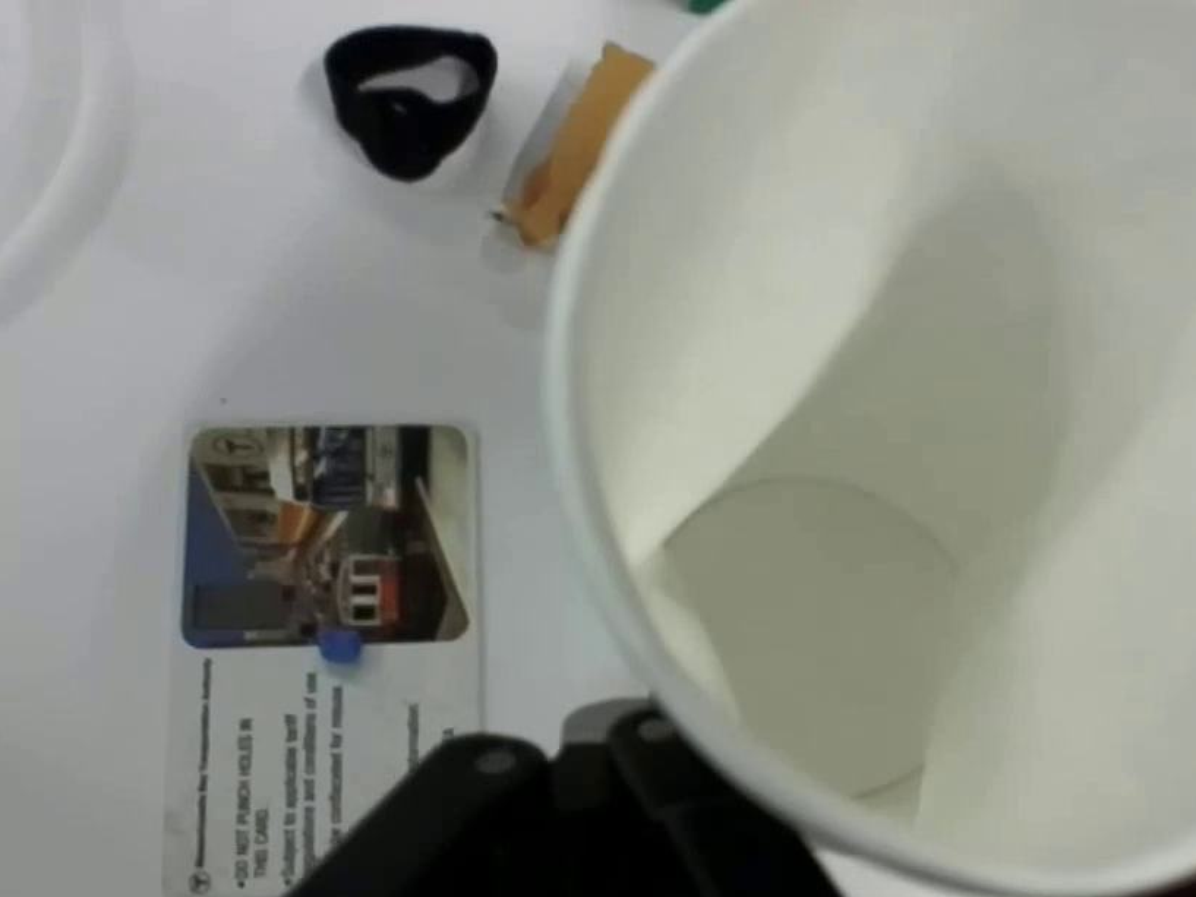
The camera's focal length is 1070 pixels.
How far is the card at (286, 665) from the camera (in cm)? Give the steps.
Physical size ≈ 5.2 cm
Endpoints: (174, 665), (479, 665)
Apparent size = 479 - 174 = 305 px
Depth = focal length * physical size / apparent size = 1070 * 5.2 / 305 = 18.2 cm
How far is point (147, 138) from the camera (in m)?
0.204
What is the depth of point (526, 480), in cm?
19.7
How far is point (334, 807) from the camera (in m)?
0.182
